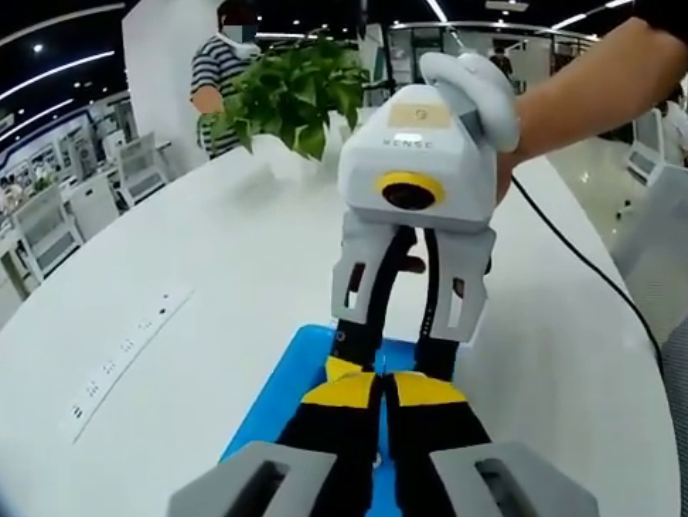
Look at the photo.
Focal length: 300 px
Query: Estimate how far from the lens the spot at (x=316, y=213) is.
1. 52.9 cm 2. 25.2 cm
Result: 1
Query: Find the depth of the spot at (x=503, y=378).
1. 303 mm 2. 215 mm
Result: 2
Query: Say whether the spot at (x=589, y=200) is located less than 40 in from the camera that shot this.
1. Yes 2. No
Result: 2
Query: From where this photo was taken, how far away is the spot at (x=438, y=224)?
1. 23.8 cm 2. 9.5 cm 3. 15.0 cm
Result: 3
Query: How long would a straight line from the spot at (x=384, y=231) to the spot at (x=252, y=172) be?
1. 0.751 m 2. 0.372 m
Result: 1
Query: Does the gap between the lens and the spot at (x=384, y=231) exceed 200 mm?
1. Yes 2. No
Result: 2
